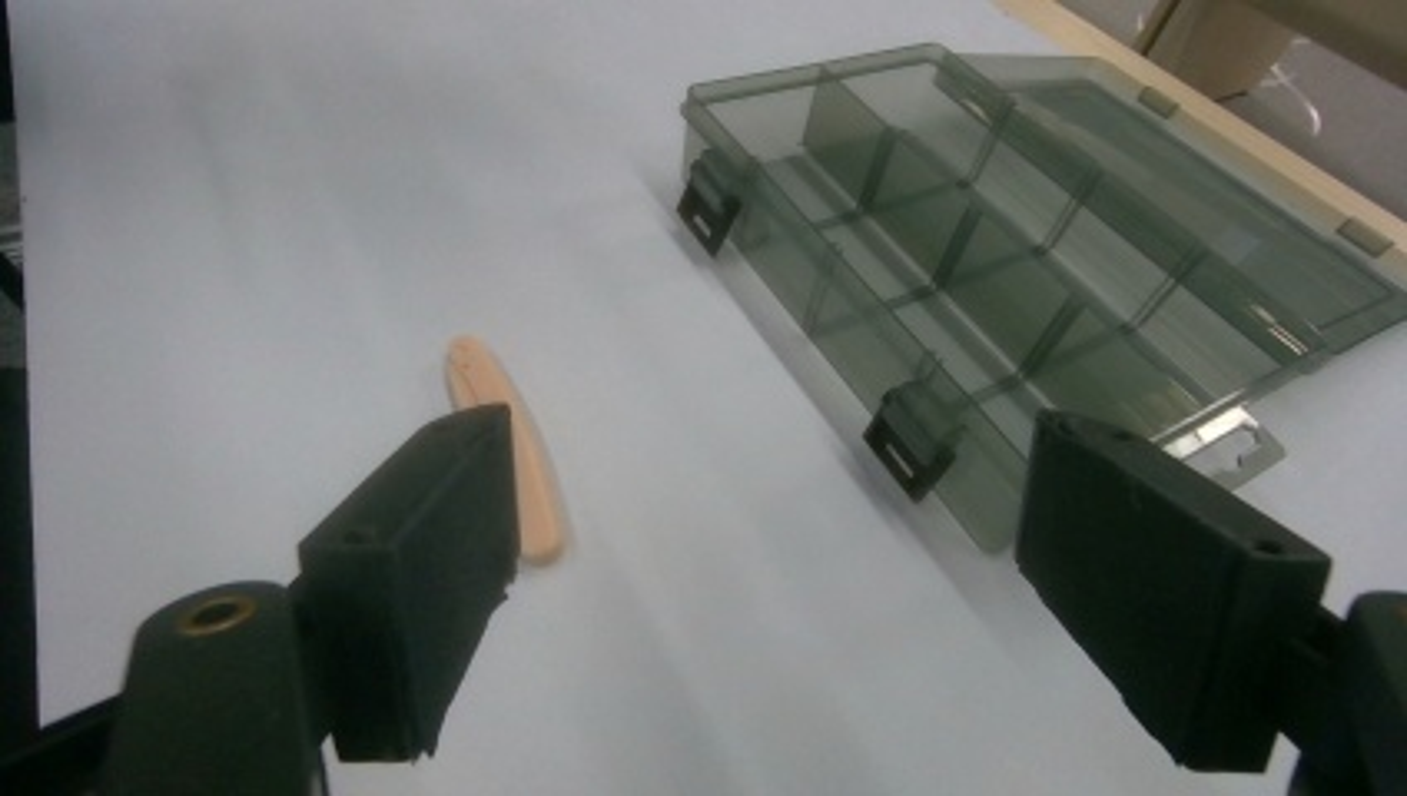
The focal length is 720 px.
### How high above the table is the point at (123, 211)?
Its height is 0.0 cm.

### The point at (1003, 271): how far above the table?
Its height is 2.9 cm.

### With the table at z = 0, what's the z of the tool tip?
The tips are 9.6 cm up.

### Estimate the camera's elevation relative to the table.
The camera is at 18.8 cm.

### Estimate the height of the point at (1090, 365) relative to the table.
It's 2.1 cm up.

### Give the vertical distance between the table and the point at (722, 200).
Its height is 2.8 cm.

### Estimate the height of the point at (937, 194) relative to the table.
Its height is 3.4 cm.

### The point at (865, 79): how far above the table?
It's 3.2 cm up.

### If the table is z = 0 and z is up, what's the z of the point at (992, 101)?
Its height is 3.5 cm.

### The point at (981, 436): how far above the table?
Its height is 4.0 cm.

